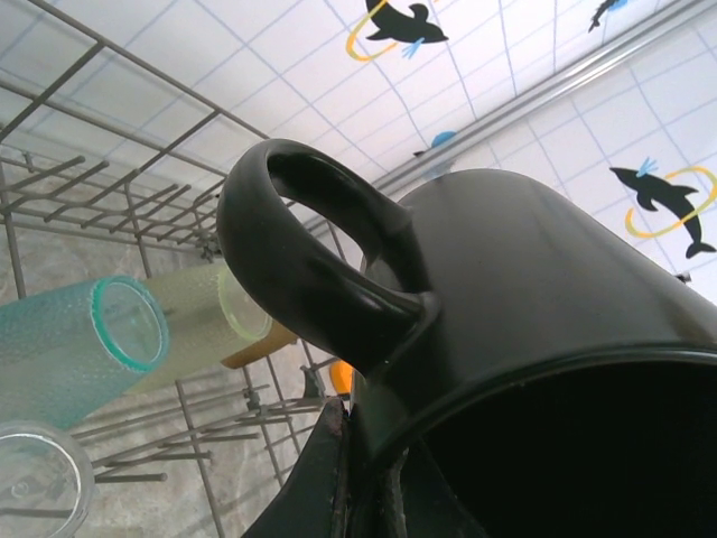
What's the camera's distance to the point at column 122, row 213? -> 42.9 cm
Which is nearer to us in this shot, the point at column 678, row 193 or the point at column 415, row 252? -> the point at column 415, row 252
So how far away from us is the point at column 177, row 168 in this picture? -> 55.8 cm
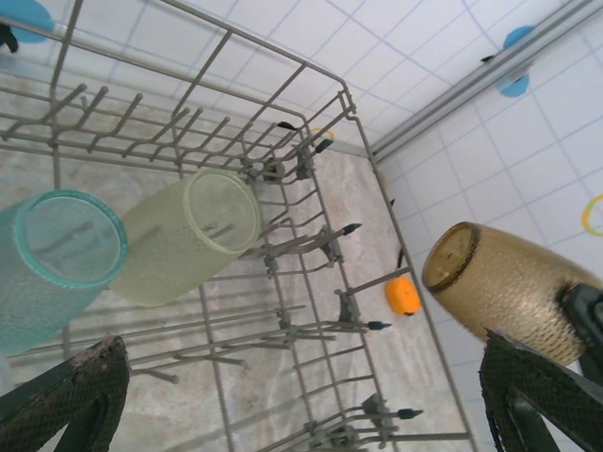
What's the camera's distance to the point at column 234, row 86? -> 50.6 cm
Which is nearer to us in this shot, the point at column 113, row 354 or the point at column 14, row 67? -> the point at column 113, row 354
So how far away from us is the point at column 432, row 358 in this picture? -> 58.8 cm
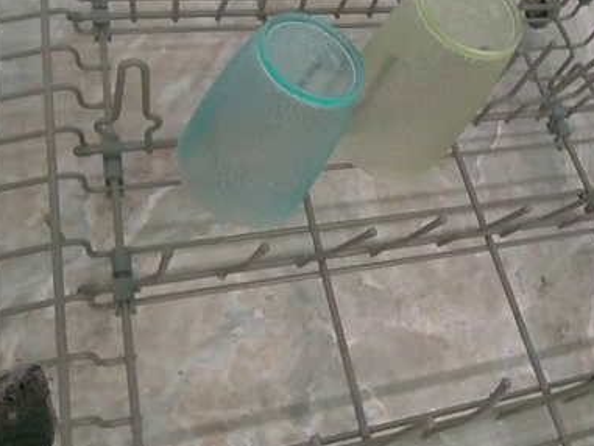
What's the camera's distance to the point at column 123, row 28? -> 43.5 cm
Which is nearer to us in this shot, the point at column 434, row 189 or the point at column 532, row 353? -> the point at column 532, row 353
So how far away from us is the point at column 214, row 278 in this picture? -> 37.0 cm
